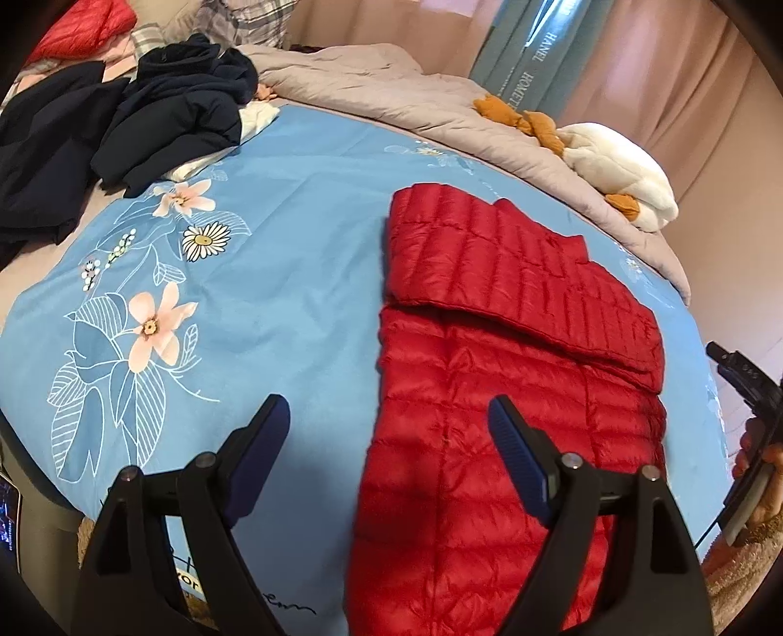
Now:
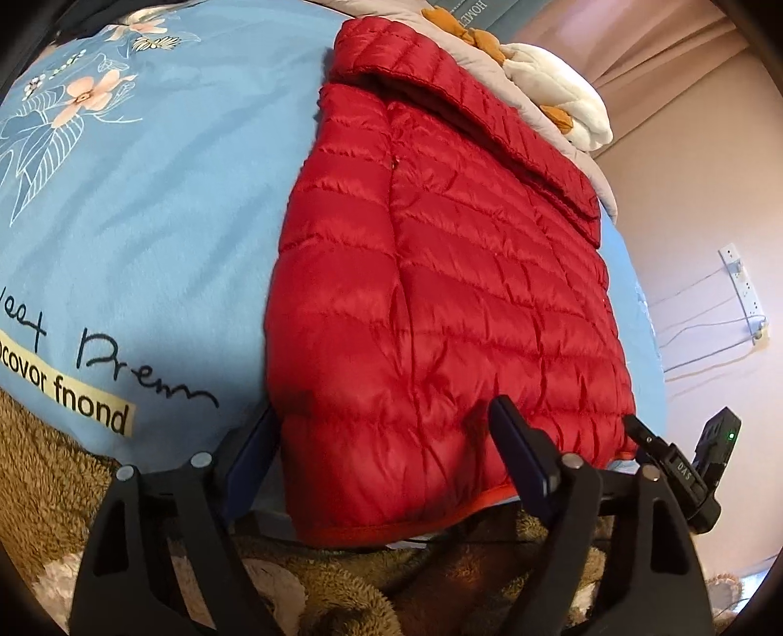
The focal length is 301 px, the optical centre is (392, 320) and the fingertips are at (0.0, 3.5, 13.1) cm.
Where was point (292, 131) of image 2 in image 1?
[356, 396]
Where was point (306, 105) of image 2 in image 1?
[366, 349]
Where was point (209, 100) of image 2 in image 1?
[273, 363]
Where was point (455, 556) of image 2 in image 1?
out of view
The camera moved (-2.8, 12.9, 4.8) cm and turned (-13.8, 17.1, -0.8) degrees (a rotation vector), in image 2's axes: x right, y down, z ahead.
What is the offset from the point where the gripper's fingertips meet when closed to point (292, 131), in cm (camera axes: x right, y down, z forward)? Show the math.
Match in image 1: (356, 396)
Lens distortion: too large to triangulate
Estimated depth ≈ 15.8 cm
Right of the camera ≈ -6.4 cm
Down from the camera ≈ -12.2 cm
From the fingertips = (right, down, depth) - fingertips = (-6.4, -12.2, 15.8) - (0.0, 3.5, 13.1) = (-6.4, -15.7, 2.7) cm
Between the fingers? no
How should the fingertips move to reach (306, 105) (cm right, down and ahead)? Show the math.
Match in image 1: (366, 349)
Lens distortion: too large to triangulate
Estimated depth ≈ 17.7 cm
Right of the camera ≈ -6.5 cm
Down from the camera ≈ -16.2 cm
From the fingertips = (right, down, depth) - fingertips = (-6.5, -16.2, 17.7) - (0.0, 3.5, 13.1) = (-6.5, -19.7, 4.6) cm
Between the fingers? no
